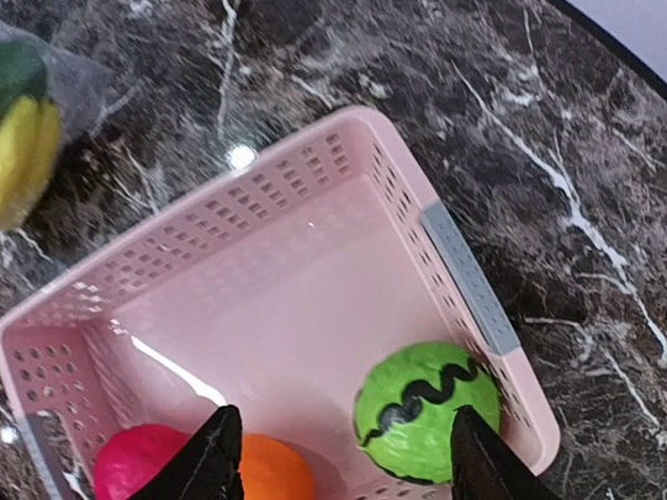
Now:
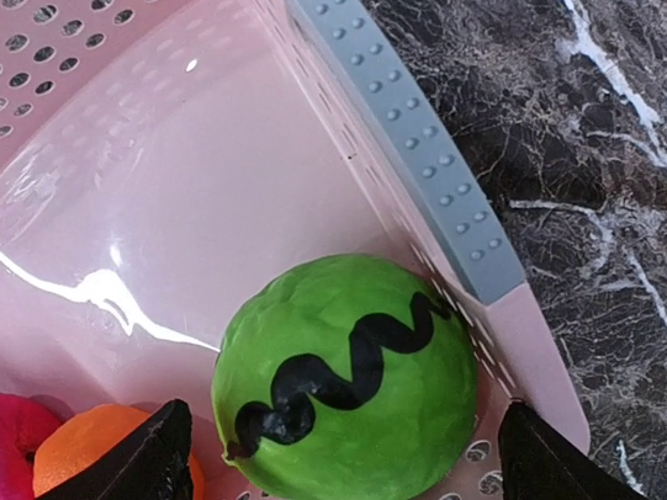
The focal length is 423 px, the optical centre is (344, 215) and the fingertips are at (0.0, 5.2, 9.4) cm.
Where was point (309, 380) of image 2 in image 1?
[419, 391]
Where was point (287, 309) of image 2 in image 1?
[408, 362]
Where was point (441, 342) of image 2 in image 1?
[482, 380]
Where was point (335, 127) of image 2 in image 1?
[427, 273]
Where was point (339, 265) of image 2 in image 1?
[430, 345]
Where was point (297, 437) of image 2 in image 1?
[412, 419]
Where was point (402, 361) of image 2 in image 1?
[463, 385]
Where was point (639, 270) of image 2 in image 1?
[613, 362]
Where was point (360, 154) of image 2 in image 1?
[440, 289]
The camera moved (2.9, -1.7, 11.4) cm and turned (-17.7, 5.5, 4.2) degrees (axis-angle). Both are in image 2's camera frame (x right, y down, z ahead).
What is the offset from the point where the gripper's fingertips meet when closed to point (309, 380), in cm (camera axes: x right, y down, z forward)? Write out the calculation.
Match in image 1: (419, 391)
Lens distortion: too large to triangulate
Depth ≈ 8.8 cm
Right of the camera ≈ -0.8 cm
Down from the camera ≈ 3.7 cm
Offset = (right, down, depth) − fingertips = (-0.8, 3.7, 8.8) − (0.0, 5.2, 9.4) = (-0.8, -1.5, -0.6) cm
Would closing now pinch that exact spot? maybe
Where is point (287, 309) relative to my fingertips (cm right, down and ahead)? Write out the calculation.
Match in image 1: (408, 362)
Lens distortion: too large to triangulate
Depth ≈ 10.0 cm
Right of the camera = (x − centre x) × depth ÷ focal length = (287 − 344) × 10.0 ÷ 423 = -1.3 cm
Down from the camera = (y − centre y) × depth ÷ focal length = (309 − 215) × 10.0 ÷ 423 = 2.2 cm
Offset = (right, down, depth) − fingertips = (-1.3, 2.2, 10.0) − (0.0, 5.2, 9.4) = (-1.3, -3.0, 0.6) cm
Would closing now pinch that exact spot? no
